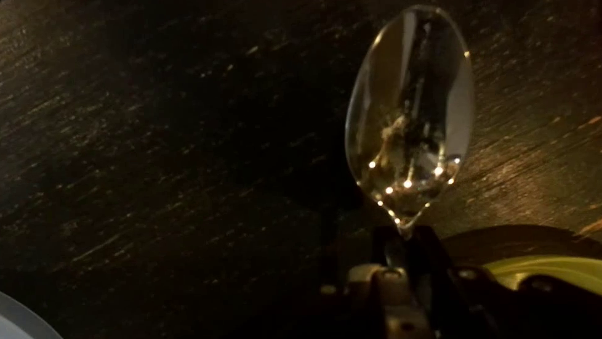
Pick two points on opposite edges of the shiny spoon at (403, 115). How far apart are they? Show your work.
Real size ≈ 4.2 cm
Endpoints: (349, 104), (471, 130)
Apparent size = √((471 - 349)² + (130 - 104)²) = 125 px
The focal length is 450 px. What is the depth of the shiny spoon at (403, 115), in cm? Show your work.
Distance = focal length × real size / apparent size = 450 × 4.2 / 125 = 15.1 cm
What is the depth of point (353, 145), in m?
0.156
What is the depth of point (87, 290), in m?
0.218
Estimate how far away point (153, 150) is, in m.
0.196
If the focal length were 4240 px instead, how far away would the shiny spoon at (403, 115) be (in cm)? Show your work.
Distance = focal length × real size / apparent size = 4240 × 4.2 / 125 = 142.5 cm
